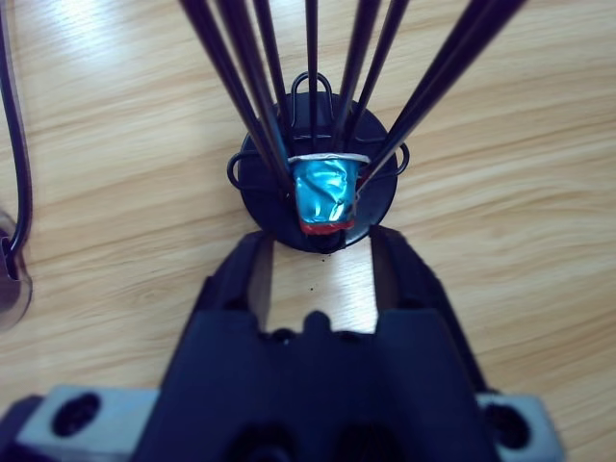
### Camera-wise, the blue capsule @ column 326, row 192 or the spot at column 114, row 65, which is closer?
the blue capsule @ column 326, row 192

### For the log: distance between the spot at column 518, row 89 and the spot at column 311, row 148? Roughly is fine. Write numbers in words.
one hundred sixty-four millimetres

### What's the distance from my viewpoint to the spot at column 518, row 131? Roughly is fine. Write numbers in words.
two hundred eleven millimetres

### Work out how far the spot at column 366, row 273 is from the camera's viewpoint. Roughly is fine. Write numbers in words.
two hundred seven millimetres

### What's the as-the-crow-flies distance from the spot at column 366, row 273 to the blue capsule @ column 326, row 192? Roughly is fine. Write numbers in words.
one hundred five millimetres

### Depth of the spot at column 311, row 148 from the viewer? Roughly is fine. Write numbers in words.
one hundred ninety-two millimetres

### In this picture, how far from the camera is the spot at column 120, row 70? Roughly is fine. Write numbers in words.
two hundred three millimetres

